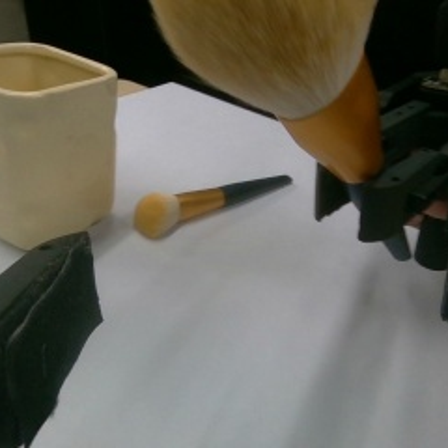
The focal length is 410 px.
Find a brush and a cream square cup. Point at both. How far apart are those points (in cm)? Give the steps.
Brush: at (163, 210), depth ≈ 29.3 cm
Cream square cup: at (25, 98), depth ≈ 19.9 cm
Gap across the image ≈ 7.5 cm
Depth gap = 29.3 - 19.9 = 9.4 cm
Straight-line distance = sqrt(gap across the image^2 + depth gap^2) = sqrt(7.5^2 + 9.4^2) = 12.0 cm
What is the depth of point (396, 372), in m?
0.239
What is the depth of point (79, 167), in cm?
24.4
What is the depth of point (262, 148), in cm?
46.4
